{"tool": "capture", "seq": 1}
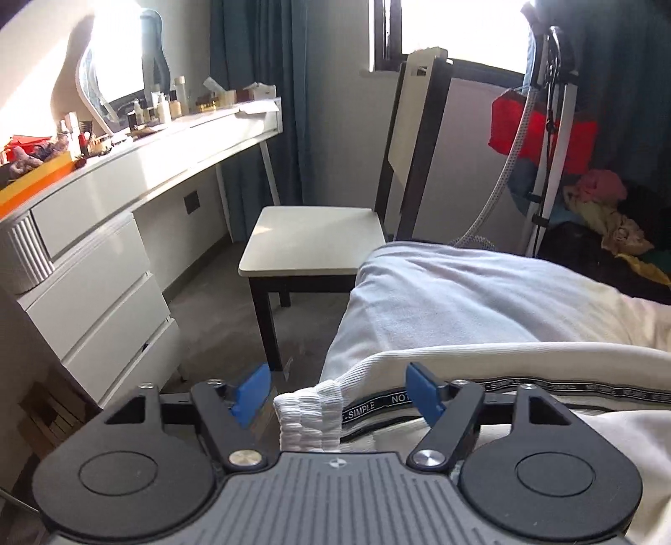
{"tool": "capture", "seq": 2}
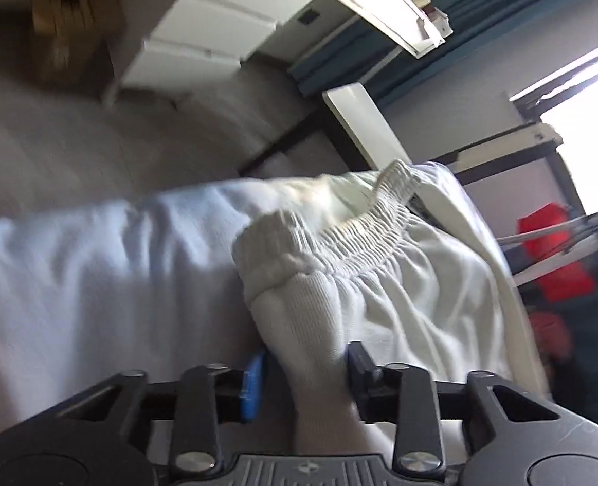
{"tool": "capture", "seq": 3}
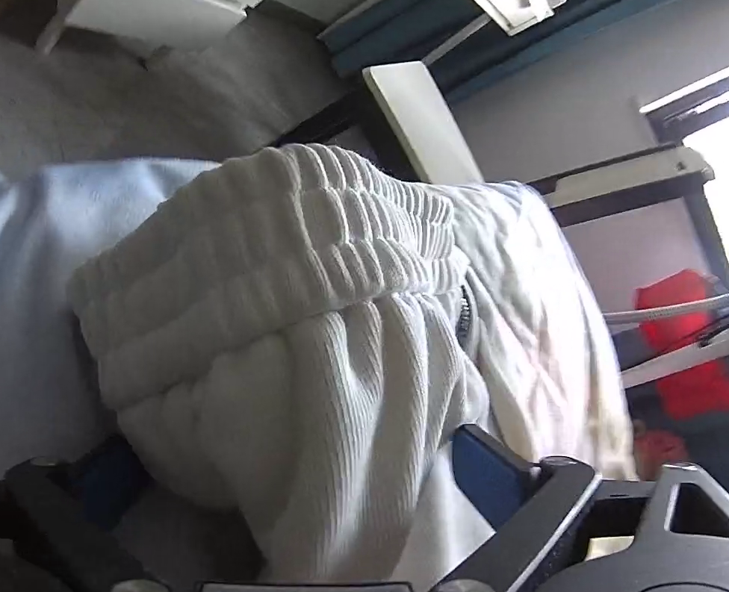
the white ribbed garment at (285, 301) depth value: 0.113 m
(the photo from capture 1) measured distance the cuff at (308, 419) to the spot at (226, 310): 1.251 m
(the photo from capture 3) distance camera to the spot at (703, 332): 1.170 m
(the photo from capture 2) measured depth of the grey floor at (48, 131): 0.875 m
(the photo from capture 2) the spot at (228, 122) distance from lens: 1.476 m
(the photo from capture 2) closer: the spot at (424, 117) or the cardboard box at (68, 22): The cardboard box at (68, 22)
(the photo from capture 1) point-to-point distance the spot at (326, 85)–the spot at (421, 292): 1.490 m
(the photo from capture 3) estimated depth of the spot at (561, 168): 1.864 m
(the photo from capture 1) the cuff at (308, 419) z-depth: 0.170 m
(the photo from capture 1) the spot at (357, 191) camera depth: 1.649 m
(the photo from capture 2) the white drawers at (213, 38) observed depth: 0.981 m
